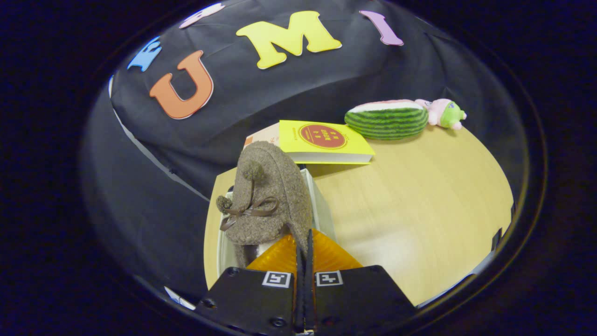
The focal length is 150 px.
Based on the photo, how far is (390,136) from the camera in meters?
0.398

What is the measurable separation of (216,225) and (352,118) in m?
0.631

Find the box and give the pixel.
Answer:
[322,205]

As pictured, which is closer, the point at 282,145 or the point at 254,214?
the point at 254,214

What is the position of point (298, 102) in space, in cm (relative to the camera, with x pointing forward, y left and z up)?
(55.5, 1.8, 31.3)

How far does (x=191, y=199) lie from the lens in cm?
71.3

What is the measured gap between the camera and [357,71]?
0.467 meters

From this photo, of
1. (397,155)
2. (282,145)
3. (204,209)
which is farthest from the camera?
(204,209)

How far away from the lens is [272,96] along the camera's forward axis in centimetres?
52.2

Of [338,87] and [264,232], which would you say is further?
[338,87]

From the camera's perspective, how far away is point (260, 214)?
0.120 meters

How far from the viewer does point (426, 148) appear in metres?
0.368

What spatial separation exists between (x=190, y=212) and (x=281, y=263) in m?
0.892

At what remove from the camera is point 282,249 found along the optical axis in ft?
0.334

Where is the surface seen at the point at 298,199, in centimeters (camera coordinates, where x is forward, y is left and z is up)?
(13.5, 0.4, -3.0)

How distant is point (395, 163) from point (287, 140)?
1.041ft

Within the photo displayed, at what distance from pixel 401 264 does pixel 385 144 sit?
41.4 centimetres

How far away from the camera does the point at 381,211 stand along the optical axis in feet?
1.004
